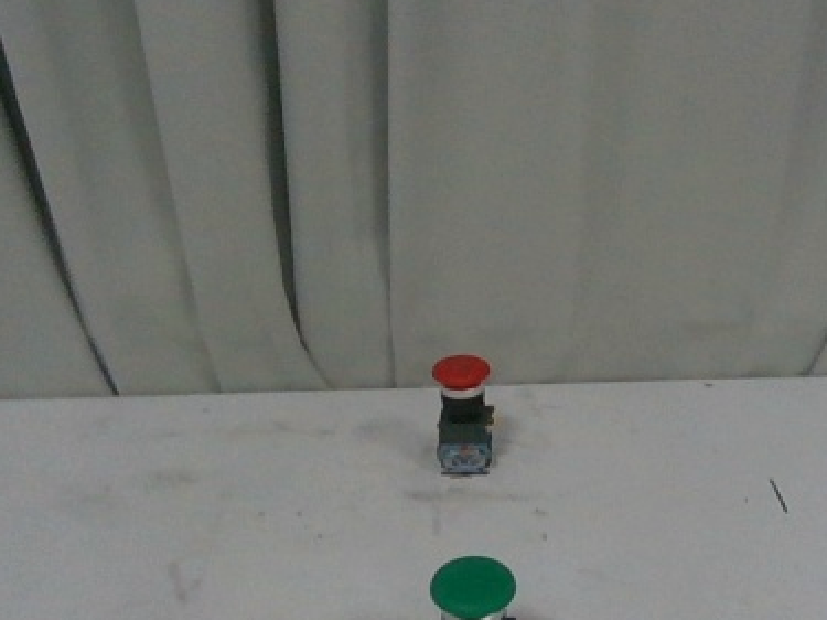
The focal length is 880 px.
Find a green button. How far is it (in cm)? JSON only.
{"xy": [473, 588], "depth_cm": 39.3}
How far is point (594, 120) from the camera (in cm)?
58.0
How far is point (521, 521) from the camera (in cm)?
55.7
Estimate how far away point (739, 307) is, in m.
0.667
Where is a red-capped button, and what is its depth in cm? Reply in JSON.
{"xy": [464, 369], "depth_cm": 57.6}
